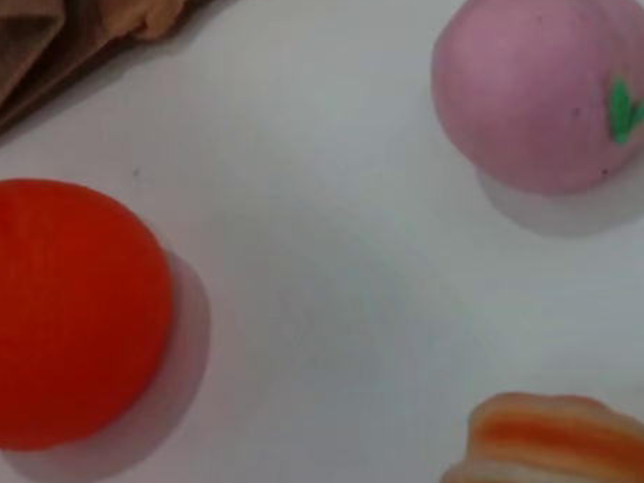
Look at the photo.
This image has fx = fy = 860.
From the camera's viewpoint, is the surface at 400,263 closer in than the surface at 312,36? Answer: yes
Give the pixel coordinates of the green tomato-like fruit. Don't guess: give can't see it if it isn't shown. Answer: can't see it
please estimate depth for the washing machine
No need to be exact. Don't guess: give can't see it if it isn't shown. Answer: can't see it
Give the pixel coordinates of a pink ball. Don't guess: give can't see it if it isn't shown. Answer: 545,77
